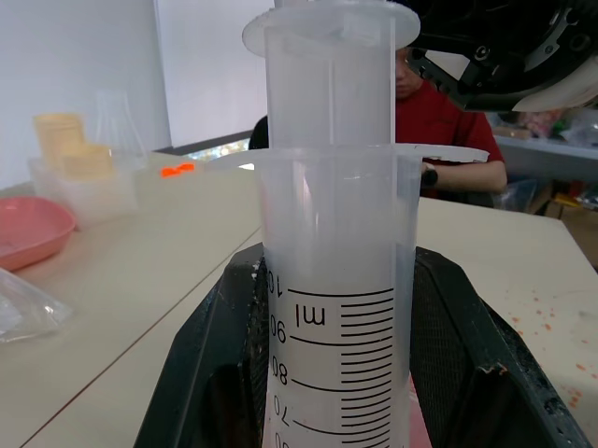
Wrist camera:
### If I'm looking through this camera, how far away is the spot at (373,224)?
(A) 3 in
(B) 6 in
A

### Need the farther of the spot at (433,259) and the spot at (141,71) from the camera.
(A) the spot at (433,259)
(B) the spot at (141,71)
B

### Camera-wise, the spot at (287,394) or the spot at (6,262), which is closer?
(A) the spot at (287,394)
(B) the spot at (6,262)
A

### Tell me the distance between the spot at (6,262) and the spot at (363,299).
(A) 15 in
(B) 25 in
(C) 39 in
A

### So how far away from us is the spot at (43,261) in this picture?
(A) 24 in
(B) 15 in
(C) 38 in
B

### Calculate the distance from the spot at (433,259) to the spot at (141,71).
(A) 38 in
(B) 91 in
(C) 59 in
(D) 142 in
A

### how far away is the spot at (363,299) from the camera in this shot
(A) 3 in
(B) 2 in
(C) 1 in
A

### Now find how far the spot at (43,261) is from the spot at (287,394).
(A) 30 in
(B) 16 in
B

